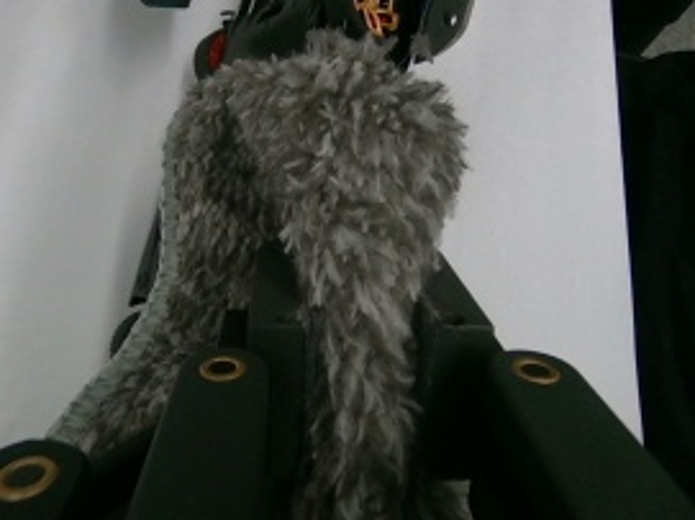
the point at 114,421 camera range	8.6 cm
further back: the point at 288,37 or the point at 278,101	the point at 288,37
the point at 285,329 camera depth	7.6 cm
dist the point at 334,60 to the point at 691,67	38.1 cm
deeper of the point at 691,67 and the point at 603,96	the point at 691,67
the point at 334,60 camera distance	9.0 cm
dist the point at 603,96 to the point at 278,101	17.7 cm
